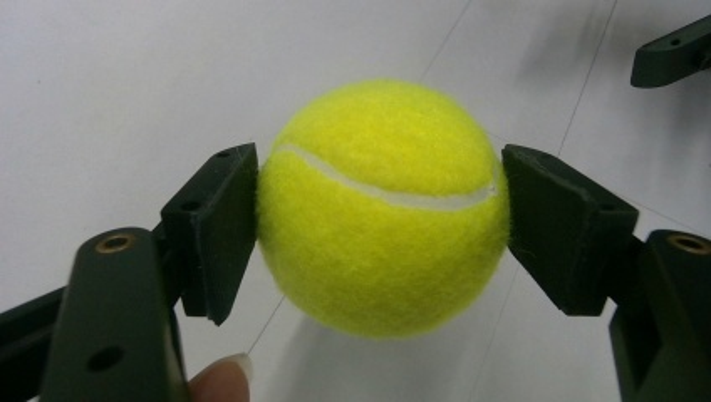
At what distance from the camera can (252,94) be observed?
0.700 feet

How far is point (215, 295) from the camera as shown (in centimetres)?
7.7

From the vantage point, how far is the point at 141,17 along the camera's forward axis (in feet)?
0.769

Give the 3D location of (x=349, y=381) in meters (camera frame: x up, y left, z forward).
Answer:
(-0.076, 0.003, 0.153)

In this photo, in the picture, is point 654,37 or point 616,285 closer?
point 616,285

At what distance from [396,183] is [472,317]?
126mm

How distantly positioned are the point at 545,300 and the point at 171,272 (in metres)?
0.167

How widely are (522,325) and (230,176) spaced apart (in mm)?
150

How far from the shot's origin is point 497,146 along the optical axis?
21.0 cm

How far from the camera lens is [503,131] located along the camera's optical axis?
0.216 m

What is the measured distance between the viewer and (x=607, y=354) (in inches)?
6.50

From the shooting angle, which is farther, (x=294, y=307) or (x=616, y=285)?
(x=294, y=307)

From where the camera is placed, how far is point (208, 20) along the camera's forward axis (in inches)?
9.33

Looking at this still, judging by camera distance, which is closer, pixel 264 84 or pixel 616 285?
pixel 616 285

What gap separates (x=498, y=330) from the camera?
0.546ft

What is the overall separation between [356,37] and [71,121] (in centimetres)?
17.4

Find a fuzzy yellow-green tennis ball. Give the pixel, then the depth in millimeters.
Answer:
(381,205), 66 millimeters

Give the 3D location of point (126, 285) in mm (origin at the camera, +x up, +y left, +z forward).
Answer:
(-14, 39, 62)
